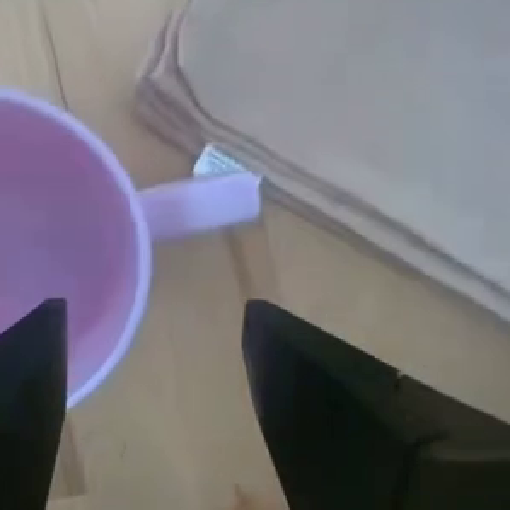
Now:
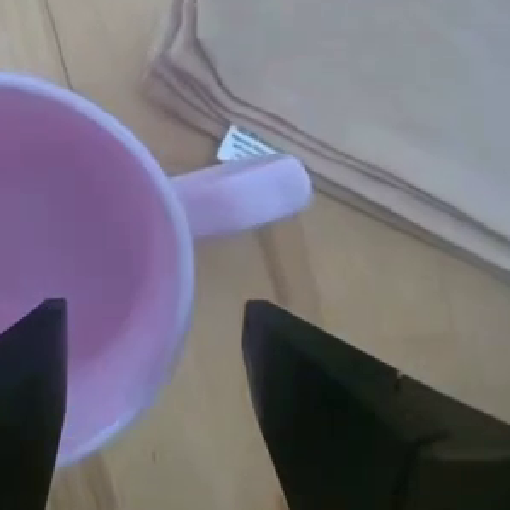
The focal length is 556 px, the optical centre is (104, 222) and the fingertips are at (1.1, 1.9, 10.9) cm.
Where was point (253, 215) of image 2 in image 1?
[205, 225]
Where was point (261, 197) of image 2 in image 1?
[215, 208]
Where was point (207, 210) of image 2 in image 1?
[167, 220]
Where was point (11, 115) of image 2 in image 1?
[4, 123]
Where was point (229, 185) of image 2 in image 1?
[188, 196]
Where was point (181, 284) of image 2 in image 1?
[137, 287]
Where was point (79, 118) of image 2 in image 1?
[61, 132]
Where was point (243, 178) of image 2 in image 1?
[201, 190]
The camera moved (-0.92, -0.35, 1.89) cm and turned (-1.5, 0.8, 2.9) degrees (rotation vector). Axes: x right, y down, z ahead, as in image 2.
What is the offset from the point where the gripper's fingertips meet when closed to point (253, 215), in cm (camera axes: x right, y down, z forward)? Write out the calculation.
In image 1: (205, 225)
Lens distortion: small
Without the rotation = (205, 225) rotated by (1.5, -0.8, -2.9) degrees = (197, 206)
Shift in x = 197 - 253 = -56 px
Pixels from centre = 197 - 104 = 93 px
Depth = (focal length * move right - pixels from centre * move ahead) / shift = (556 * (-0.92) - 93 * 1.89) / (-56) = (-511.52 - 175.77) / (-56) = -687.29 / (-56) = 12.3 cm
Right of the camera = (x - centre x) * depth / focal length = (253 - 104) * 12.3 / 556 = 3.3 cm
Down from the camera = (y - centre y) * depth / focal length = (215 - 222) * 12.3 / 556 = -0.2 cm
From the fingertips = (right, down, depth) - fingertips = (3.3, -0.2, 12.3) - (1.1, 1.9, 10.9) = (2.2, -2.1, 1.4) cm
If I closed now, would that point be between the fingertips? no
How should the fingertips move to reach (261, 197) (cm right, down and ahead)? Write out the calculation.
In image 1: (215, 208)
Lens distortion: small
Without the rotation = (215, 208) rotated by (1.5, -0.8, -2.9) degrees = (206, 188)
Shift in x = 206 - 261 = -55 px
Pixels from centre = 206 - 104 = 102 px
Depth = (focal length * move right - pixels from centre * move ahead) / shift = (556 * (-0.92) - 102 * 1.89) / (-55) = (-511.52 - 192.78) / (-55) = -704.3 / (-55) = 12.8 cm
Right of the camera = (x - centre x) * depth / focal length = (261 - 104) * 12.8 / 556 = 3.6 cm
Down from the camera = (y - centre y) * depth / focal length = (197 - 222) * 12.8 / 556 = -0.6 cm
From the fingertips = (right, down, depth) - fingertips = (3.6, -0.6, 12.8) - (1.1, 1.9, 10.9) = (2.5, -2.5, 1.9) cm
If I closed now, would that point be between the fingertips? no
